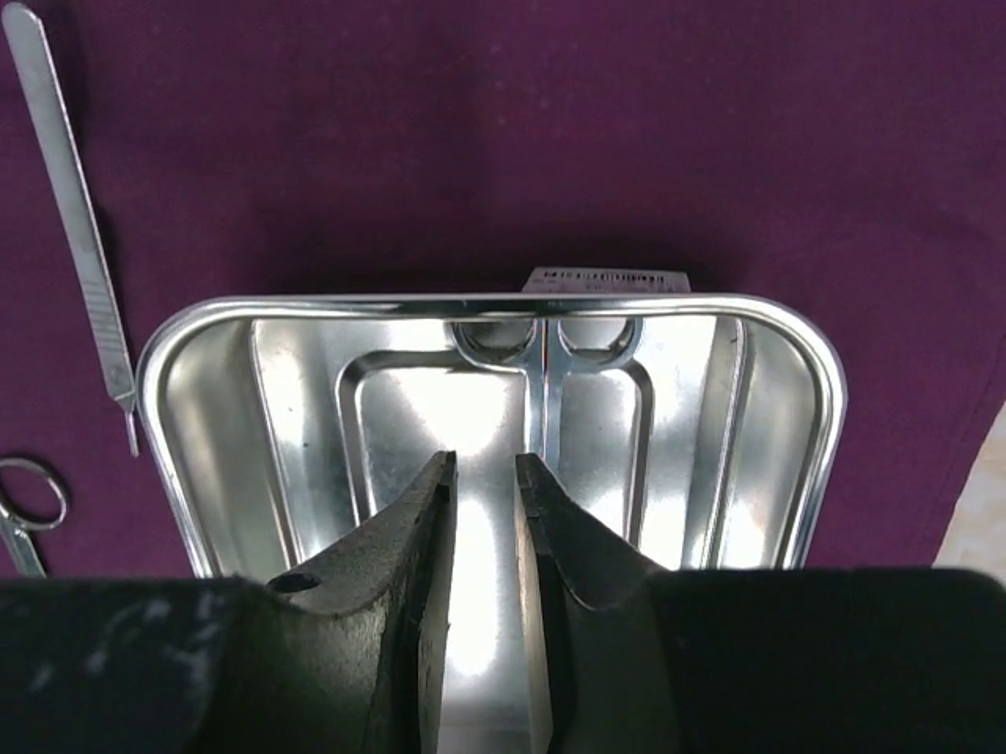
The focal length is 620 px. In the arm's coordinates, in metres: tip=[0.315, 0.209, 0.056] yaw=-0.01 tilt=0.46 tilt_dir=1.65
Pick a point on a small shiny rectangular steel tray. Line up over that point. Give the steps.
Small shiny rectangular steel tray: pixel (682, 415)
Where the gripper would land: (494, 395)
Gap right in the picture ≈ 0.057 m
Gap up in the picture ≈ -0.004 m
Picture right, in the arm's axes = (cos(yaw), sin(yaw)) = (cos(-0.01), sin(-0.01)) = (1.000, -0.010)
Picture up, in the arm's axes = (-sin(yaw), cos(yaw)) = (0.010, 1.000)
Move = gap right × picture right + gap up × picture up = 0.057 × (1.000, -0.010) + (-0.004) × (0.010, 1.000) = (0.057, -0.005) m
New position = tip + move = (0.315, 0.209) + (0.057, -0.005) = (0.372, 0.204) m
Length of the move = √(0.057² + (-0.005)²) = 0.057 m
Lined up before the move (within 0.02 m)? 0.057 ≥ 0.02, so no
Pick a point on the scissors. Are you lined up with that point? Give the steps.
Scissors: pixel (16, 527)
Where the gripper would land: (494, 395)
Gap right in the picture ≈ -0.167 m
Gap up in the picture ≈ -0.057 m
Picture right, in the arm's axes = (cos(yaw), sin(yaw)) = (cos(-0.01), sin(-0.01)) = (1.000, -0.010)
Picture up, in the arm's axes = (-sin(yaw), cos(yaw)) = (0.010, 1.000)
Move = gap right × picture right + gap up × picture up = -0.167 × (1.000, -0.010) + (-0.057) × (0.010, 1.000) = (-0.168, -0.055) m
New position = tip + move = (0.315, 0.209) + (-0.168, -0.055) = (0.147, 0.154) m
Length of the move = √((-0.168)² + (-0.055)²) = 0.177 m
Lined up (within 0.02 m)? 0.177 ≥ 0.02, so no
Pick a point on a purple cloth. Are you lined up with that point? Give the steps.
Purple cloth: pixel (802, 153)
Where the gripper would land: (494, 395)
Gap right in the picture ≈ 0.076 m
Gap up in the picture ≈ 0.071 m
Picture right, in the arm's axes = (cos(yaw), sin(yaw)) = (cos(-0.01), sin(-0.01)) = (1.000, -0.010)
Picture up, in the arm's axes = (-sin(yaw), cos(yaw)) = (0.010, 1.000)
Move = gap right × picture right + gap up × picture up = 0.076 × (1.000, -0.010) + 0.071 × (0.010, 1.000) = (0.077, 0.070) m
New position = tip + move = (0.315, 0.209) + (0.077, 0.070) = (0.392, 0.279) m
Length of the move = √(0.077² + 0.070²) = 0.104 m
Lined up (within 0.02 m)? 0.104 ≥ 0.02, so no
